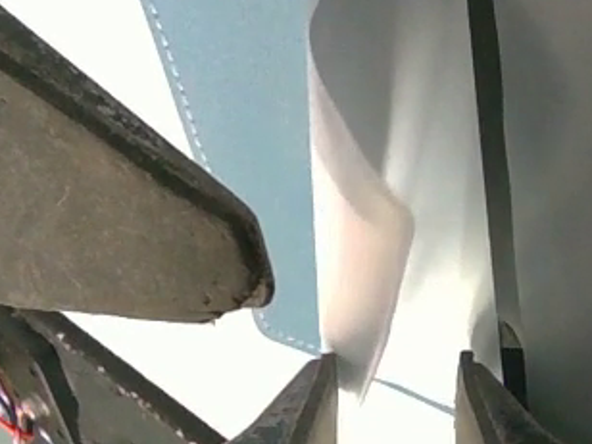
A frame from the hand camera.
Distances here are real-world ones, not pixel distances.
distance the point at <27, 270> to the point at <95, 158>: 2.1 centimeters.
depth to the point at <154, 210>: 9.1 centimeters.
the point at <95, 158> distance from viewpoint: 8.9 centimeters.
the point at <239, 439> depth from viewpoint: 10.4 centimeters.
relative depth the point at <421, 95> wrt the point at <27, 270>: 2.7 centimeters.
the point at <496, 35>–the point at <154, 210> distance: 4.3 centimeters.
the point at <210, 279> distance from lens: 9.3 centimeters.
